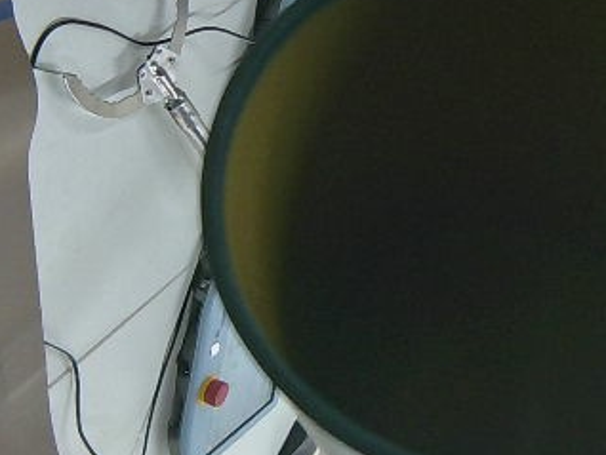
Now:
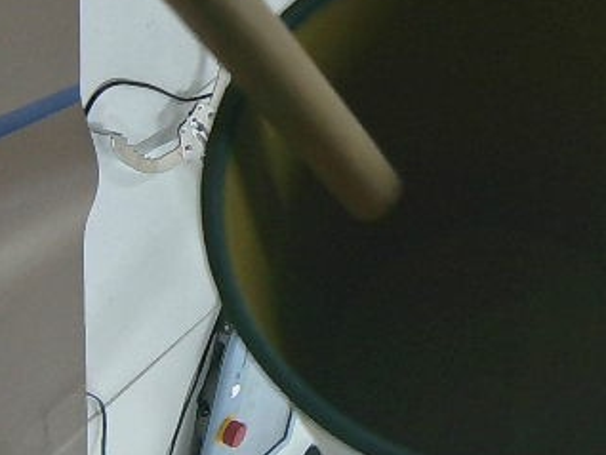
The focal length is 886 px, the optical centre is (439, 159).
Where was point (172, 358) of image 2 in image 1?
[147, 315]
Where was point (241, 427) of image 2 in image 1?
[222, 386]
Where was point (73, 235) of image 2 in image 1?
[14, 161]
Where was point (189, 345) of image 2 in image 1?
[165, 302]
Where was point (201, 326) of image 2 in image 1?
[176, 283]
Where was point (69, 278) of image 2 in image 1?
[14, 208]
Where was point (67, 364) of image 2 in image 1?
[19, 300]
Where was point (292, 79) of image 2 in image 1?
moved
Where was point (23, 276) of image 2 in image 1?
out of view
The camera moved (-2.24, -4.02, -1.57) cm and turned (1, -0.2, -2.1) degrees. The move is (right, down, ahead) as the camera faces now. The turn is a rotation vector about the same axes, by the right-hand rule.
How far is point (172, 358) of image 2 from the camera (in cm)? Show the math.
Same point in image 1: (147, 315)
Lens distortion: small
Corrected for the turn = (147, 315) rotated by (-1, 0.2, 2.1) degrees = (144, 320)
Parallax in y = 320 - 358 = -38 px
Pixels from centre = 320 - 159 = 161 px
Depth = (focal length · move down - pixels from centre · move ahead) / parallax = (886 · (-4.02) - 161 · (-1.57)) / (-38) = (-3561.72 - (-252.77)) / (-38) = -3308.95 / (-38) = 87.1 cm
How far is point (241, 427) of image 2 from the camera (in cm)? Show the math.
Same point in image 1: (222, 386)
Lens distortion: small
Corrected for the turn = (222, 386) rotated by (-1, 0.2, 2.1) degrees = (216, 394)
Parallax in y = 394 - 427 = -33 px
Pixels from centre = 394 - 159 = 235 px
Depth = (focal length · move down - pixels from centre · move ahead) / parallax = (886 · (-4.02) - 235 · (-1.57)) / (-33) = (-3561.72 - (-368.95)) / (-33) = -3192.77 / (-33) = 96.8 cm
